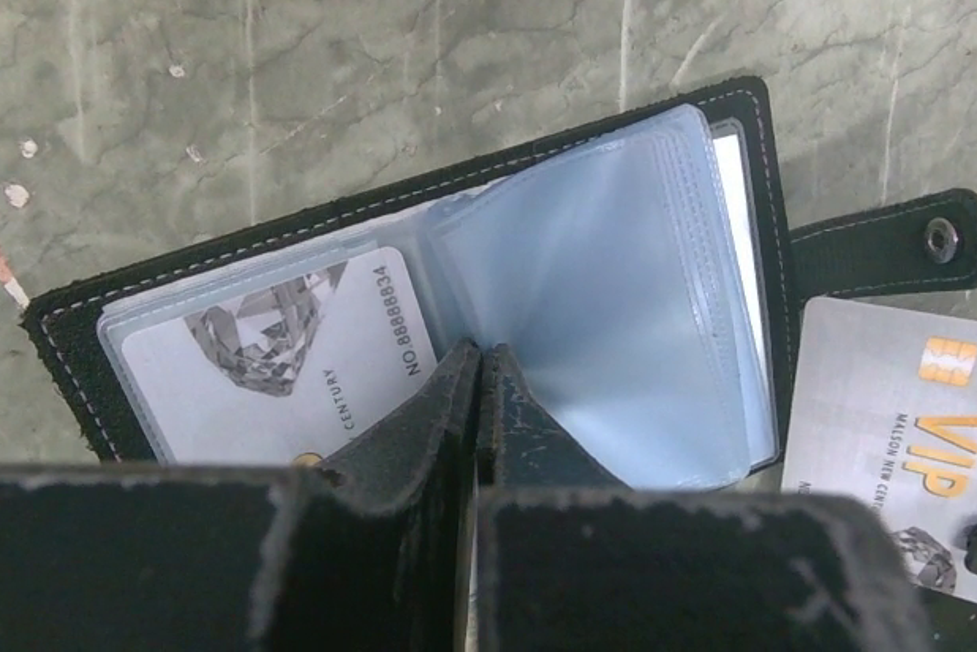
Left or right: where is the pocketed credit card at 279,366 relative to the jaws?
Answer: left
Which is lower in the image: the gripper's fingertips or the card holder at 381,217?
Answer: The gripper's fingertips.
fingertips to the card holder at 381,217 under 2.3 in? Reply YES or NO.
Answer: YES.
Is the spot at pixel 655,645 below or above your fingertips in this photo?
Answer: Below.
